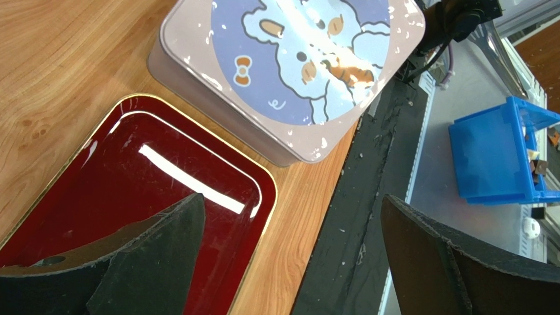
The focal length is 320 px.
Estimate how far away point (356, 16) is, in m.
0.292
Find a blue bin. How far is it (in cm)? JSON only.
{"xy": [490, 141], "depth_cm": 49.7}
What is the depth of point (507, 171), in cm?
47.2
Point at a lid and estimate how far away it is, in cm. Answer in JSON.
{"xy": [295, 49], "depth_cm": 28.2}
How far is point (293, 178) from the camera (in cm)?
36.2
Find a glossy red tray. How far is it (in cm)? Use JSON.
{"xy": [150, 158], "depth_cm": 27.7}
